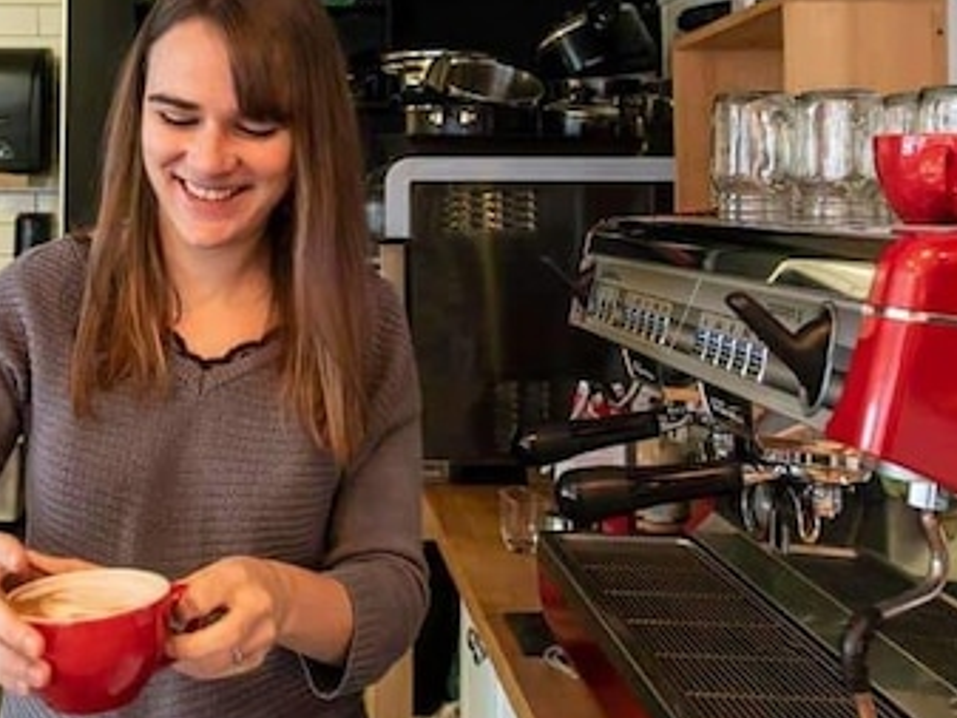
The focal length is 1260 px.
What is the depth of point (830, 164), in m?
1.258
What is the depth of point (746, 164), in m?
1.405
